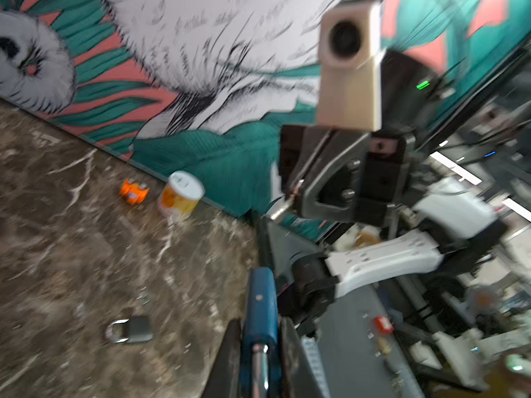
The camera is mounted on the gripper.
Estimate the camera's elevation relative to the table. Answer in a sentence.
It's 33.5 cm up.
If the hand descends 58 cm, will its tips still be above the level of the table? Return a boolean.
false
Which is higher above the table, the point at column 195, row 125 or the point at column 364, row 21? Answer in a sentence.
The point at column 364, row 21 is higher.
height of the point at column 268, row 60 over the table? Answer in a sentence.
It's 31.7 cm up.
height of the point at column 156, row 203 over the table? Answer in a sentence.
It's 0.0 cm up.
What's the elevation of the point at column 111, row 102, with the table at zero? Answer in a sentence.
Its height is 4.8 cm.
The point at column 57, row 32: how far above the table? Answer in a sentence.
It's 11.1 cm up.
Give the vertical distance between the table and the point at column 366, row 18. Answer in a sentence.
It's 38.3 cm up.
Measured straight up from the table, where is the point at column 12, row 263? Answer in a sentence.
Its height is 0.0 cm.
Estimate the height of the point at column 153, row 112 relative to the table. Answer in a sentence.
Its height is 7.9 cm.
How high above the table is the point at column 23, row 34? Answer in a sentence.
It's 7.1 cm up.
